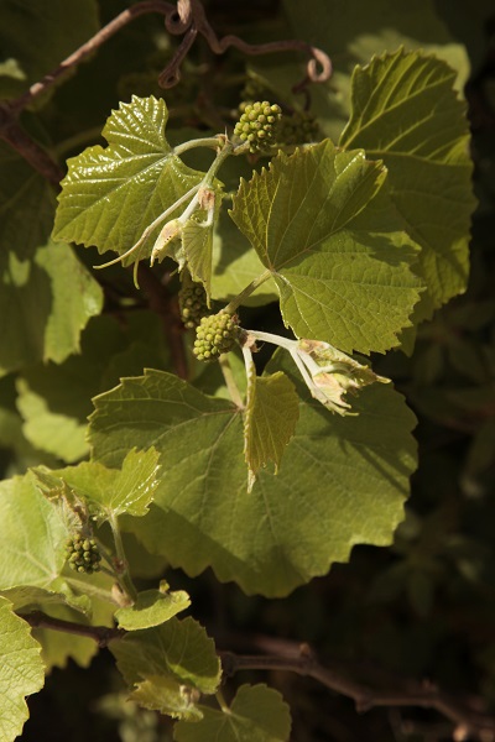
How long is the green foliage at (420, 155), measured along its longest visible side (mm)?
Taking its longest dimension, the green foliage at (420, 155) measures about 90 mm.
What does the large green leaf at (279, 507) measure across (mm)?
To fit around the large green leaf at (279, 507), the fingers should spread 114 mm.
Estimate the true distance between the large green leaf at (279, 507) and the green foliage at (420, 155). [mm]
The distance from the large green leaf at (279, 507) to the green foliage at (420, 155) is 140 mm.
